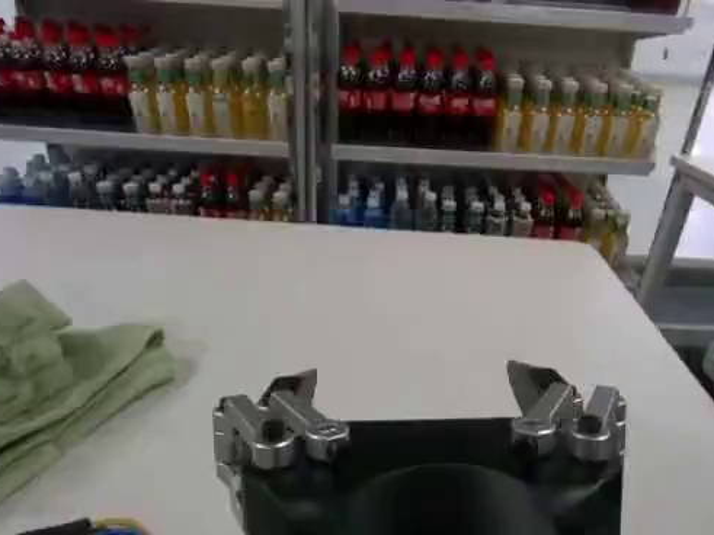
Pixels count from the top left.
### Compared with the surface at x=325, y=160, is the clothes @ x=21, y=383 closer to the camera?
Yes.

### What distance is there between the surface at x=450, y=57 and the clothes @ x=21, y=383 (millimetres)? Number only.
1189

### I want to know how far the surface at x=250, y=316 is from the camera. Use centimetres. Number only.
46.8

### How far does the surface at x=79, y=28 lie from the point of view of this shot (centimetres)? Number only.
139.5

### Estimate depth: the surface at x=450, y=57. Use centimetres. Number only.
124.5

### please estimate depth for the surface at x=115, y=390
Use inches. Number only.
14.7

